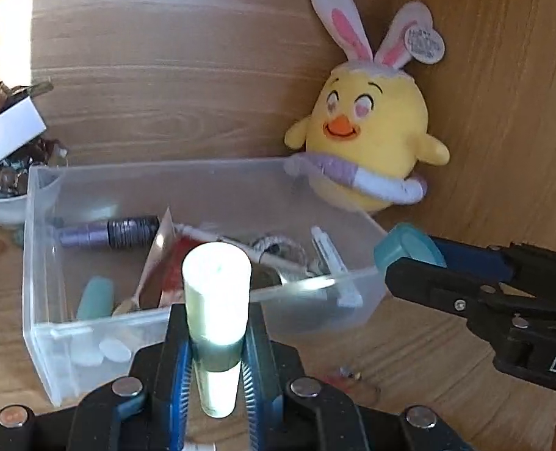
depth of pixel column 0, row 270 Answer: around 24.5cm
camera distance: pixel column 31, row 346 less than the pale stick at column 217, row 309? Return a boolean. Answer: false
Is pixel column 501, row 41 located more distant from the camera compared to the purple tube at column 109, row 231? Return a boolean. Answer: true
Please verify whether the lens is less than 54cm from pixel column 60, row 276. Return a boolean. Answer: true
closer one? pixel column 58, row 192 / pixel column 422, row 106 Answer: pixel column 58, row 192
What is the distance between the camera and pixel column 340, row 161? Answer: around 38.6cm
